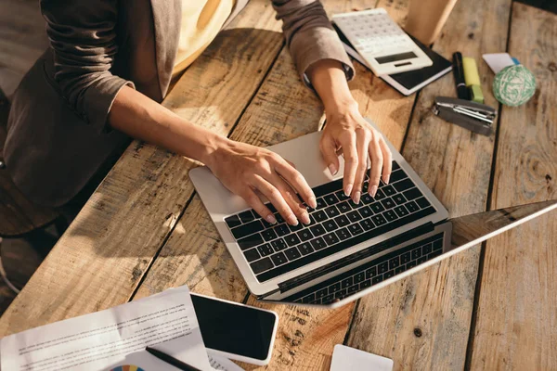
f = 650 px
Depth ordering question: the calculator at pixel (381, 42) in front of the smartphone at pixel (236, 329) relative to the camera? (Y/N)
N

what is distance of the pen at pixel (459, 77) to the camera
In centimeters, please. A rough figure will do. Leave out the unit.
117

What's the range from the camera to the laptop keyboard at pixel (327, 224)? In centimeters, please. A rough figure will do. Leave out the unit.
94

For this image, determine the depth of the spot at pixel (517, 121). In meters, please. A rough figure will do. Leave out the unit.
1.14

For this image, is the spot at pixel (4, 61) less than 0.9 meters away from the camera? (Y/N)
N

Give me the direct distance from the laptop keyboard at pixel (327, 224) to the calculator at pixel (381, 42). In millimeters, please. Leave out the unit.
418

